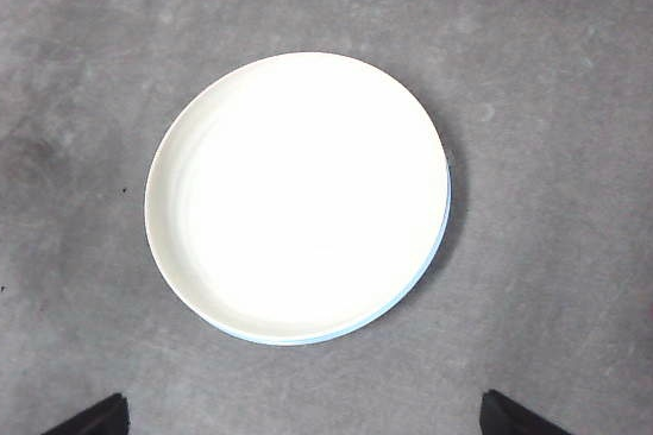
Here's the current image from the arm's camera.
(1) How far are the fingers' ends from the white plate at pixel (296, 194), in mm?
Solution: 272 mm.
